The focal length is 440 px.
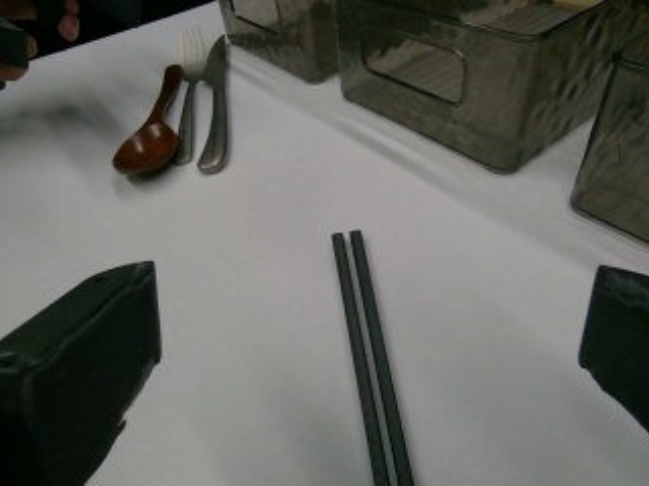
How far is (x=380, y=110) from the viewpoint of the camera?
30.4cm

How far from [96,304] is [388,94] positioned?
0.844ft

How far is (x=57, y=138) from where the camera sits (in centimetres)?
35.1

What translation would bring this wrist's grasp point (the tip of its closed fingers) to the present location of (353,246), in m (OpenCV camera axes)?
(0.006, -0.005, 0.108)

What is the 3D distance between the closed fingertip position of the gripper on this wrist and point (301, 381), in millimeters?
81

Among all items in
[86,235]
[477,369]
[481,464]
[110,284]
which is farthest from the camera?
[86,235]

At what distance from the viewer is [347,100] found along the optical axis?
331mm

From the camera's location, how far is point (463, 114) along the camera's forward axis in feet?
0.807

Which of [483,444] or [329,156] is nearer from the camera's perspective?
[483,444]

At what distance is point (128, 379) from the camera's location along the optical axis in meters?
0.075

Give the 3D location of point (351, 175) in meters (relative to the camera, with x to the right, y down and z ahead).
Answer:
(0.017, -0.041, 0.265)

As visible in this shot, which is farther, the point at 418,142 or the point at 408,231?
the point at 418,142

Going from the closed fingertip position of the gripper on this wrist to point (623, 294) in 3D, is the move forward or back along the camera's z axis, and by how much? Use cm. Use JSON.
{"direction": "back", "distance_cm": 3.5}

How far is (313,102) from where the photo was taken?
336mm

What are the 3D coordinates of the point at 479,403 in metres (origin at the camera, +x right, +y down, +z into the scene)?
(0.056, 0.058, 0.158)

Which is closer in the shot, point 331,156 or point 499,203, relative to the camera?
point 499,203

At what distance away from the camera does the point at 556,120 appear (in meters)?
0.247

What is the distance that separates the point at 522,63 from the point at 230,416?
200mm

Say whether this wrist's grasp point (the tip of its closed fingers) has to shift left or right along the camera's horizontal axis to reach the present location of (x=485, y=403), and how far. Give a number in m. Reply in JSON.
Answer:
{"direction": "right", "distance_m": 0.049}

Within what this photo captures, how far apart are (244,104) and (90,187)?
0.131 metres

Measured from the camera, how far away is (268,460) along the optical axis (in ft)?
0.508

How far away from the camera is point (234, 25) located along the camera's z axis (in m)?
0.415

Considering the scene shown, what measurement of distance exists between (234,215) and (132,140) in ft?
0.337

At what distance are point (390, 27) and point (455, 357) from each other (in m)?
0.189

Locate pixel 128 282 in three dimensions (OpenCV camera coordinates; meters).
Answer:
(-0.034, 0.007, 0.076)

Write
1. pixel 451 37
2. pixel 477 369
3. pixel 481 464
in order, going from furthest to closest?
pixel 451 37
pixel 477 369
pixel 481 464
